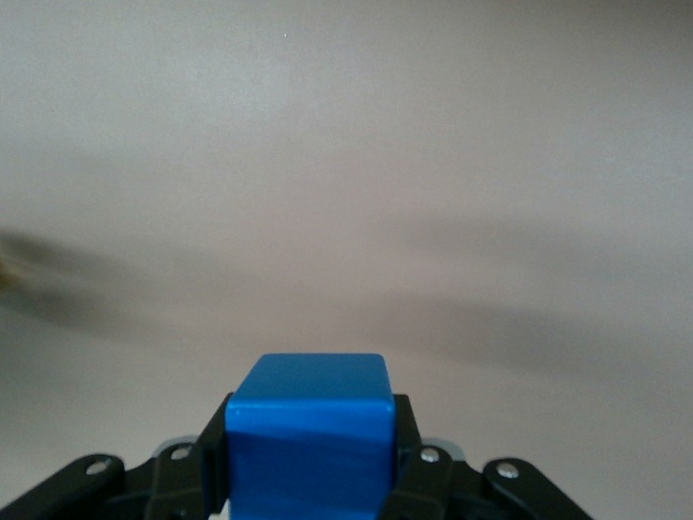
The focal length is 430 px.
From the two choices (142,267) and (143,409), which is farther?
(143,409)

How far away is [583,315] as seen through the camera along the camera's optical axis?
38.5cm

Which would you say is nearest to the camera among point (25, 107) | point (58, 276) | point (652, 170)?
point (652, 170)

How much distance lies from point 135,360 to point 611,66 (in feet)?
1.693

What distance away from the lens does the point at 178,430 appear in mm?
464

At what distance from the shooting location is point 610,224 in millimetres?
363

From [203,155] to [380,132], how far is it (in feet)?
0.526

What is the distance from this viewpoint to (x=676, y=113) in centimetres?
33.7

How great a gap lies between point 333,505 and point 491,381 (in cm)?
32.2

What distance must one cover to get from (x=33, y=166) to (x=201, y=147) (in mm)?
171

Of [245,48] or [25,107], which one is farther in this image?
[25,107]

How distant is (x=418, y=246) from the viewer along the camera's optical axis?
38.6 cm

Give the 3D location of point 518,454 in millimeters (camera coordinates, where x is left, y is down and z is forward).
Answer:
(-174, 196, 426)

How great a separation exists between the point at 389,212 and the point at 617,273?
20.8 centimetres

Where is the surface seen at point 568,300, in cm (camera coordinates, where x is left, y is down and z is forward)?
(-20.1, 3.6, 38.3)

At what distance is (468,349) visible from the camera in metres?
0.405

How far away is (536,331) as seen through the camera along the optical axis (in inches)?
15.49

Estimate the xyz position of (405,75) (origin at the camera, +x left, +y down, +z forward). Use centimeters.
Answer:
(-4.8, -15.2, 35.3)

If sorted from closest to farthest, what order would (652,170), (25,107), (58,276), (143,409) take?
(652,170)
(25,107)
(58,276)
(143,409)

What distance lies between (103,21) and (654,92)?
462 mm

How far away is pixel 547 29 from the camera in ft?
1.093

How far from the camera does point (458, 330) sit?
0.401 meters
